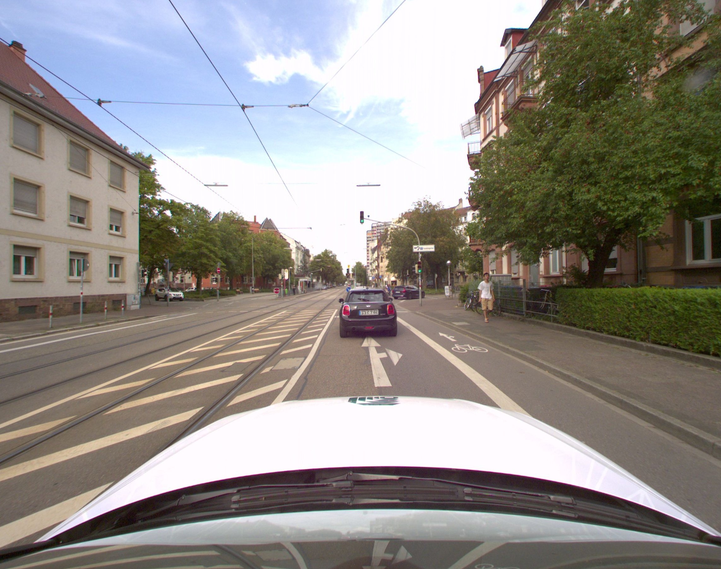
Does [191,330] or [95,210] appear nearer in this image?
[191,330]

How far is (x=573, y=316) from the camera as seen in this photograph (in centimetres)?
806

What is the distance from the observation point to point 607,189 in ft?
18.9

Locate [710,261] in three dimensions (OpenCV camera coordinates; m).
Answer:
(10.83, -0.71, 9.12)

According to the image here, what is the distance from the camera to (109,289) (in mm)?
19732

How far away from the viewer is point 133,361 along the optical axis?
6701 millimetres

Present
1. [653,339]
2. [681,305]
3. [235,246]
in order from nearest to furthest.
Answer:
[681,305] → [653,339] → [235,246]

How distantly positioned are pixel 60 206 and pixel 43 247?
2.41 metres

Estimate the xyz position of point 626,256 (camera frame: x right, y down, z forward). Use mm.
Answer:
(10368, -1092, 11578)

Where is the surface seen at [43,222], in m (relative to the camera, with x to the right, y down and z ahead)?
(-15.68, -3.06, 15.59)

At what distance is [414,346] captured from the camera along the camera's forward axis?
7471mm

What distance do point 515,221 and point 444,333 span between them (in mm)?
3830

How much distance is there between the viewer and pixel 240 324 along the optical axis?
13028 millimetres

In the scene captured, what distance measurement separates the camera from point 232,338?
943cm

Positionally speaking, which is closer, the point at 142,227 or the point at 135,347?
the point at 135,347

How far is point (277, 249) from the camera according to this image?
7236 centimetres

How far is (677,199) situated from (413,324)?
7.96 m

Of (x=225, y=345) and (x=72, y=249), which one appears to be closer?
(x=225, y=345)

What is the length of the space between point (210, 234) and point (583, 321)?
4427cm

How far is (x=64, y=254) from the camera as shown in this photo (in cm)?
1677

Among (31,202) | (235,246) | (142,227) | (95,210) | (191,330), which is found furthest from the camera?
(235,246)

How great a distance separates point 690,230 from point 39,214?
92.8 ft

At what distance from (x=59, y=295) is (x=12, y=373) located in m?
13.9
